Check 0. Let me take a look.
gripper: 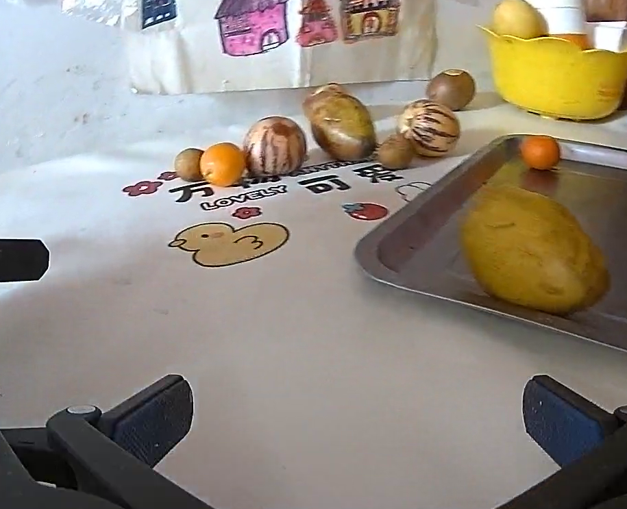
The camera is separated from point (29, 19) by 39.8 centimetres.
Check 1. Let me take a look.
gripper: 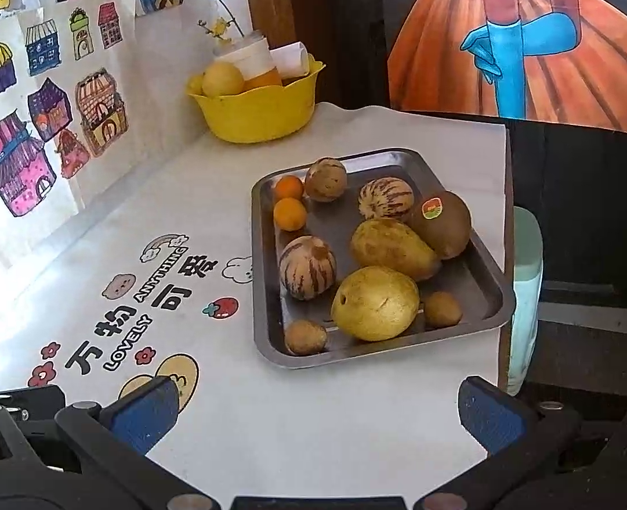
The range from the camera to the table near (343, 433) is 25.9 centimetres.
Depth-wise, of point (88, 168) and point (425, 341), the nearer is point (425, 341).
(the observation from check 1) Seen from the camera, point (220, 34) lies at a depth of 61.0 centimetres.
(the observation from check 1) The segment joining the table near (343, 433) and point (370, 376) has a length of 4.9 centimetres.
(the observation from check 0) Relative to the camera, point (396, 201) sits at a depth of 35.3 centimetres.
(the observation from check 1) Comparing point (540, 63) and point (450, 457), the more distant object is point (540, 63).
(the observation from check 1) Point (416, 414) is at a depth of 26.2 centimetres.
